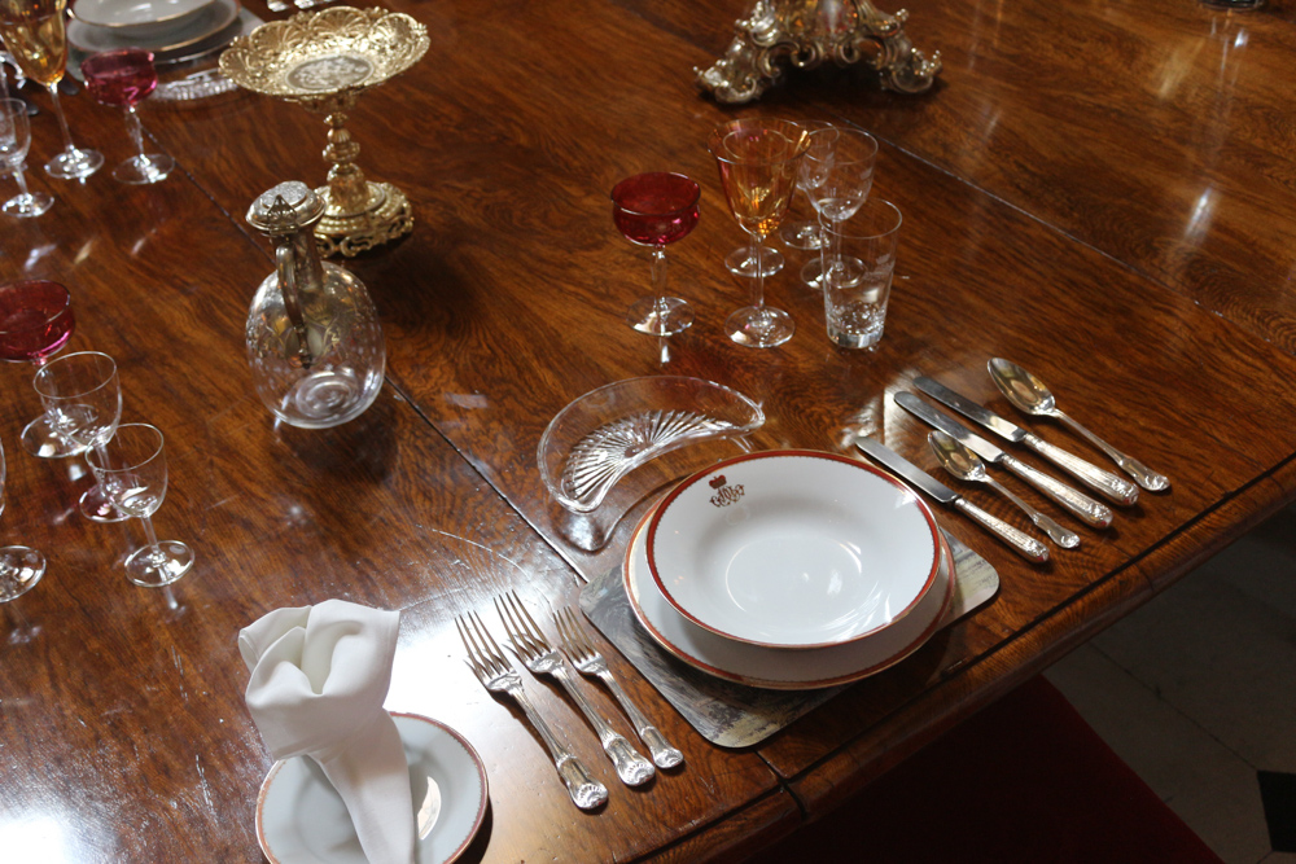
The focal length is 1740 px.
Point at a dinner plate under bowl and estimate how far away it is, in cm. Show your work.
Position in the image: (782, 659)
Opposite edges: (639, 621), (924, 644)
Span in pixels = sqrt((924 - 639)^2 + (644 - 621)^2) = 286 px
Physical span: about 21.0 cm
Distance from the camera = focal length * physical span / span in pixels = 1740 * 21.0 / 286 = 127.8 cm
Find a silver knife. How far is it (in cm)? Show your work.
Position in the image: (1036, 444)
Opposite edges: (914, 380), (1137, 499)
Span in pixels = sqrt((1137 - 914)^2 + (499 - 380)^2) = 253 px
Physical span: about 20.7 cm
Distance from the camera = focal length * physical span / span in pixels = 1740 * 20.7 / 253 = 142.4 cm
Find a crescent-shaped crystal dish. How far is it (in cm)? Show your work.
Position in the image: (633, 433)
Opposite edges: (539, 464), (741, 394)
Span in pixels = sqrt((741 - 539)^2 + (464 - 394)^2) = 214 px
Physical span: about 18.5 cm
Distance from the camera = focal length * physical span / span in pixels = 1740 * 18.5 / 214 = 150.4 cm
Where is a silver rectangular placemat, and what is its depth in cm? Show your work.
Position in the image: (736, 700)
Opposite edges: (643, 672), (993, 595)
Span in pixels = sqrt((993 - 643)^2 + (672 - 595)^2) = 358 px
Physical span: about 26.5 cm
Distance from the camera = focal length * physical span / span in pixels = 1740 * 26.5 / 358 = 128.8 cm
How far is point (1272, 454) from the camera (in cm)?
142.9
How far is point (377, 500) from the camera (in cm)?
146.9
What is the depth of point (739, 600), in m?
1.324
